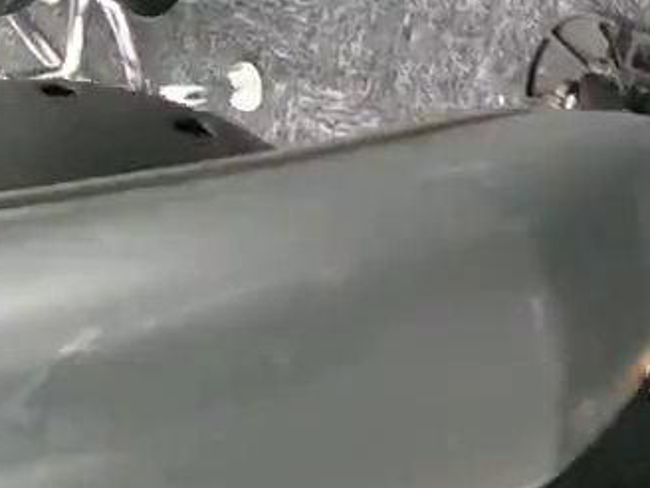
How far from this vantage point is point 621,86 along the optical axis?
0.585 meters

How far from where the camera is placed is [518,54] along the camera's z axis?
2.175 feet

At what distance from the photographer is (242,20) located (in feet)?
2.729

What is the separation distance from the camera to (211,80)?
0.879 metres

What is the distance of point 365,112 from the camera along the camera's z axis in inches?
30.29

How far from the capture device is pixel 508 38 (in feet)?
2.177

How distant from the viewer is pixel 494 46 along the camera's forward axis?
67.4 centimetres
